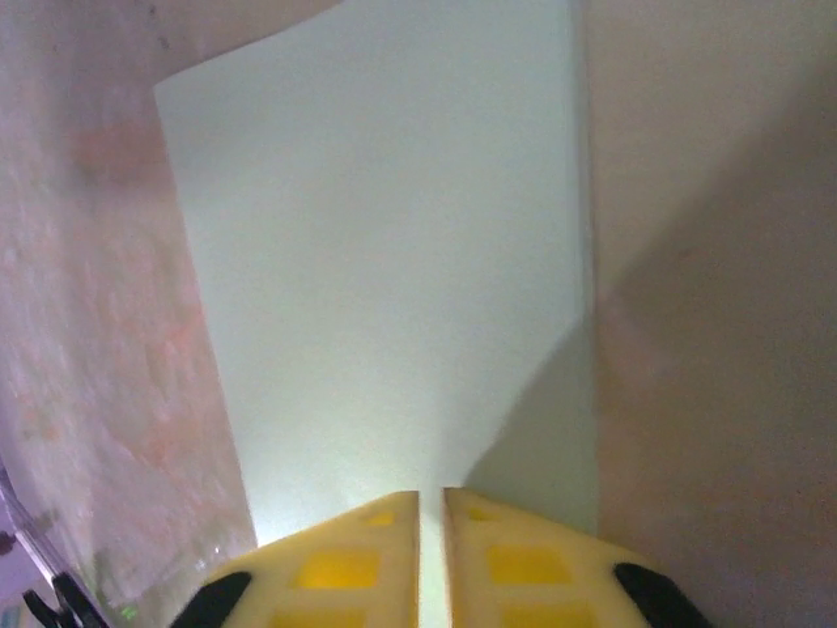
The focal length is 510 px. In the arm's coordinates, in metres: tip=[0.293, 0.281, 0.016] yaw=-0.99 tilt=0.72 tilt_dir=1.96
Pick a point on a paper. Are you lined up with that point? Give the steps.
Paper: pixel (379, 249)
Spot straight below the gripper: (443, 505)
Error right in the picture ≈ -0.011 m
Error up in the picture ≈ 0.048 m
Picture right, in the arm's axes = (cos(yaw), sin(yaw)) = (cos(-0.99), sin(-0.99)) = (0.549, -0.836)
Picture up, in the arm's axes = (-sin(yaw), cos(yaw)) = (0.836, 0.549)
Move = error right × picture right + error up × picture up = -0.011 × (0.549, -0.836) + 0.048 × (0.836, 0.549) = (0.034, 0.036) m
New position = tip + move = (0.293, 0.281) + (0.034, 0.036) = (0.327, 0.317) m
Length of the move = √(0.034² + 0.036²) = 0.050 m
Lined up (within 0.02 m)? 0.050 ≥ 0.02, so no
